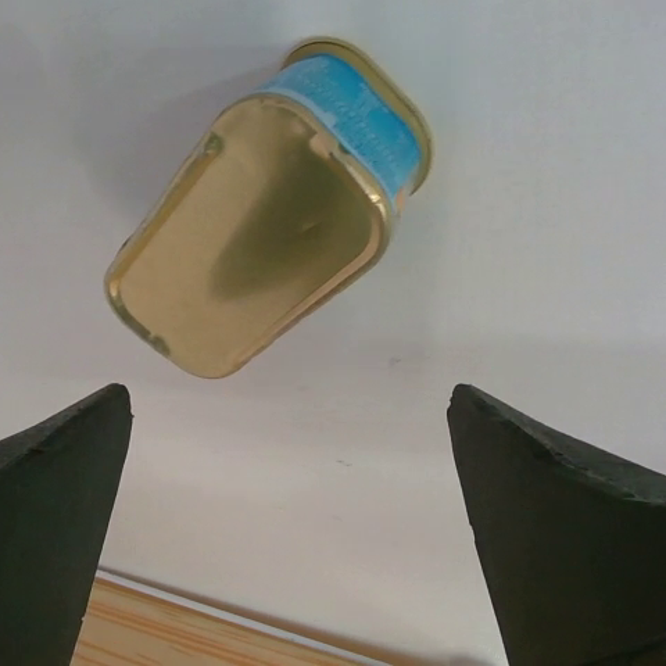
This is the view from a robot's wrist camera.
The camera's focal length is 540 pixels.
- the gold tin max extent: 10.8 cm
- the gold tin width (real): 5.0 cm
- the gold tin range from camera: 13.4 cm
